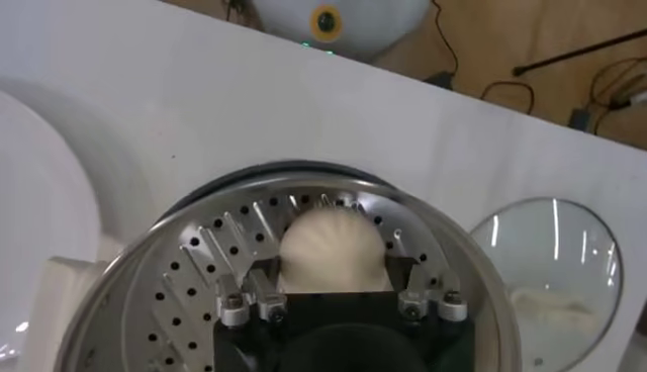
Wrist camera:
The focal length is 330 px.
Point column 238, row 17 farther than the bun at column 334, row 246 by? Answer in a sentence.
It's 0.685 m farther away.

How far away from the viewer does point column 327, row 149 sit? Tell me briefly.
0.407 m.

By what amount is point column 531, row 92 deeper than point column 69, row 349? Tell me briefly.
1.037 m, approximately.

Work out how much farther point column 557, row 345 lies from the camera than point column 109, row 310 does. Answer in a sentence.
Point column 557, row 345 sits 0.277 m further back.

What's the depth of point column 50, row 324 in this frame? Tell me briefly.
0.203 m or so.

Tell me how far it is between the bun at column 334, row 246 and point column 50, row 324. Tell me briefly.
About 0.184 m.

